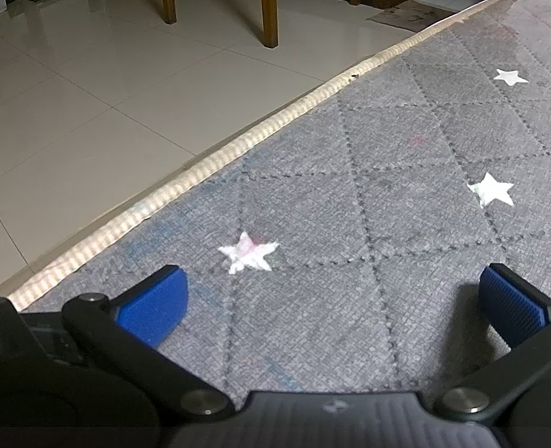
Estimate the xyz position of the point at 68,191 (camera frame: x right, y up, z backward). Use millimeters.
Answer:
(-625, 80, -1245)

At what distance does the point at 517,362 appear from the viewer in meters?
0.067

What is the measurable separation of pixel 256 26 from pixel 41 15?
1.805 metres

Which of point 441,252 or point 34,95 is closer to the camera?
point 441,252

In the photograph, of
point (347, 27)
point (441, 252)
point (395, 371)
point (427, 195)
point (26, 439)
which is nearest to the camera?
point (26, 439)

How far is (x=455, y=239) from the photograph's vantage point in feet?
0.553

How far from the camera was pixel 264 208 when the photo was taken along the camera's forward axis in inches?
7.53

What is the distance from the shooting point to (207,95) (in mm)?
1567

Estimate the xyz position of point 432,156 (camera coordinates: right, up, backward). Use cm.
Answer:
(7.6, 3.2, -20.7)

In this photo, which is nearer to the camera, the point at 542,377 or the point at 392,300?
the point at 542,377

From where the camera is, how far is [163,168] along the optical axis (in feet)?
4.223

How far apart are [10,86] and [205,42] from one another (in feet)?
3.302

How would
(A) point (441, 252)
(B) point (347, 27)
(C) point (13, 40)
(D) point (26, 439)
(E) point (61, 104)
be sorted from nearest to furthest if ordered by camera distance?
(D) point (26, 439) < (A) point (441, 252) < (E) point (61, 104) < (B) point (347, 27) < (C) point (13, 40)

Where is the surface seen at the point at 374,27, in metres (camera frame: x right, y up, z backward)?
(0.454, 0.922, -1.942)

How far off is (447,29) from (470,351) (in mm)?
287

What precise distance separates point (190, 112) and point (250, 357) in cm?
144.2

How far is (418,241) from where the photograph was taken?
170 millimetres

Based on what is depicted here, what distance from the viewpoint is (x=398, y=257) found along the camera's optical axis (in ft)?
0.544

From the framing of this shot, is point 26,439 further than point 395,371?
No

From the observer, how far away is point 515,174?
0.629ft

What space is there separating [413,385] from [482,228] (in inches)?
3.05

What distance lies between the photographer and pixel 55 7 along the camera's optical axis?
2.749 metres

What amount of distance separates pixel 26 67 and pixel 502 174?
2402mm
